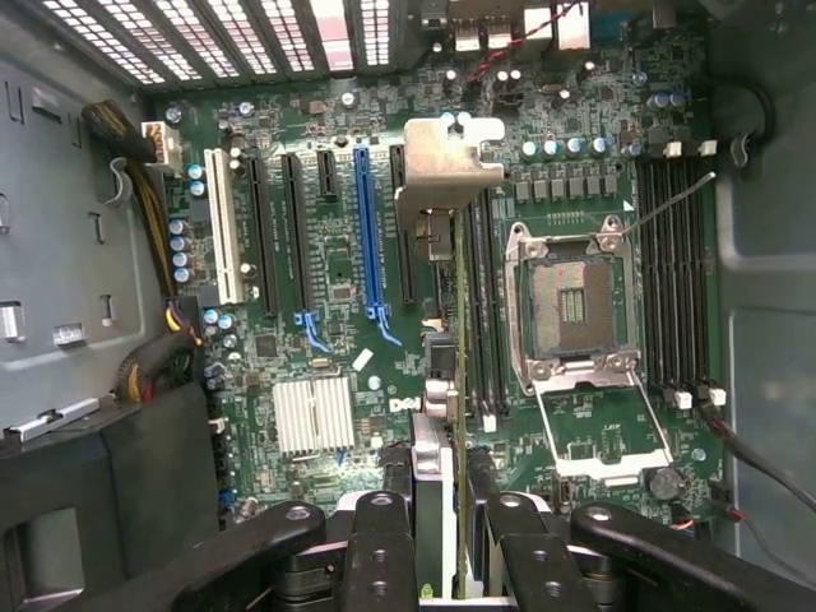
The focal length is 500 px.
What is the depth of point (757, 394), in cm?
28.0
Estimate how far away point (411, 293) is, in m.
0.290
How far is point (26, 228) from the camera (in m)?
0.187
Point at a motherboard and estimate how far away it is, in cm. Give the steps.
Position in the image: (333, 309)
Edges: (204, 321), (716, 271)
Size in the image = sqrt((716 - 204)^2 + (321 - 271)^2) = 514 px
Actual size ≈ 30.4 cm
Depth = focal length * actual size / size in the image = 500 * 30.4 / 514 = 29.6 cm
